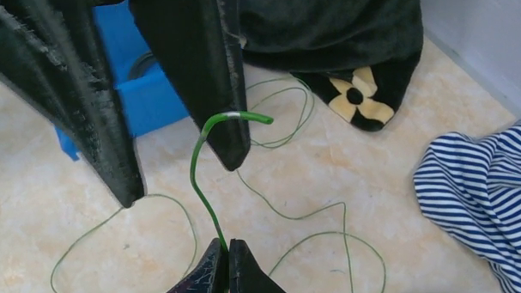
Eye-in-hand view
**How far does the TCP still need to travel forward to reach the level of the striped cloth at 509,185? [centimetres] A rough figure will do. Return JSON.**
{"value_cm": 21}

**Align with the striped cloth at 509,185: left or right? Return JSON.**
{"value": "right"}

